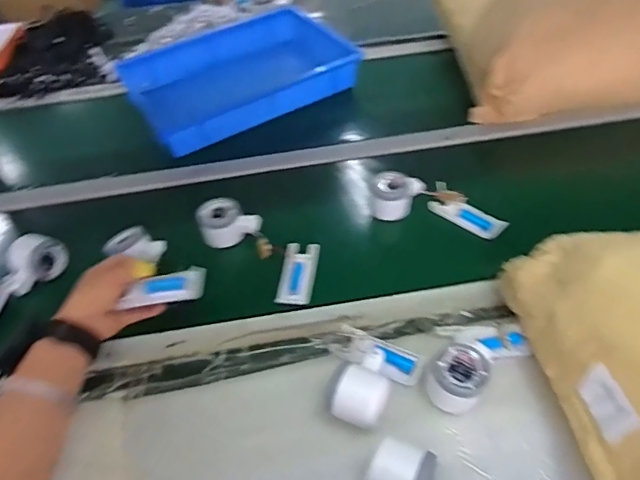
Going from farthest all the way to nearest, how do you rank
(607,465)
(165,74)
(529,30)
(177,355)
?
(165,74) > (529,30) > (177,355) > (607,465)

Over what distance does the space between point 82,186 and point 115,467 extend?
515 millimetres

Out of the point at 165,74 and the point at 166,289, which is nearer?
the point at 166,289

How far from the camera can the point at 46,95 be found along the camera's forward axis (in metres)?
1.040

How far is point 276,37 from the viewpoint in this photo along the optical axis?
108.7 cm

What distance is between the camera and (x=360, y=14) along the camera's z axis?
1308 millimetres

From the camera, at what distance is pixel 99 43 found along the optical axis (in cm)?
117.5

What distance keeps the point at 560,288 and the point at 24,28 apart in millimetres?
1319

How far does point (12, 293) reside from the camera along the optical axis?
64.6 centimetres

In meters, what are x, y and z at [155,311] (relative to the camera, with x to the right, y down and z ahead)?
(-0.198, 0.086, 0.565)

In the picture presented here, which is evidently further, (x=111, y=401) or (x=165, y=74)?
(x=165, y=74)

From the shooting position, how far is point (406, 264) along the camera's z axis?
80.4 centimetres

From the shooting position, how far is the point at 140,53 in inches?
40.01

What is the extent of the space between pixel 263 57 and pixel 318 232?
0.488m

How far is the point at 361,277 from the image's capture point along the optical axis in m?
0.828

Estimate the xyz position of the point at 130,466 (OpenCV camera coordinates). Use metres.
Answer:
(-0.196, 0.235, 0.477)

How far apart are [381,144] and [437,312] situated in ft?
1.134

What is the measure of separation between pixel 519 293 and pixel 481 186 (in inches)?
11.45

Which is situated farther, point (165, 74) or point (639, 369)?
point (165, 74)

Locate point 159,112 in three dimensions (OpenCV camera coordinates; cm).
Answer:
(-33.5, -26.5, 99.8)

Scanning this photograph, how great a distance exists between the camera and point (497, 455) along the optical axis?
0.480 metres

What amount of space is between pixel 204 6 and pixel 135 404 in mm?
955

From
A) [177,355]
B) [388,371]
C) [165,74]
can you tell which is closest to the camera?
[388,371]
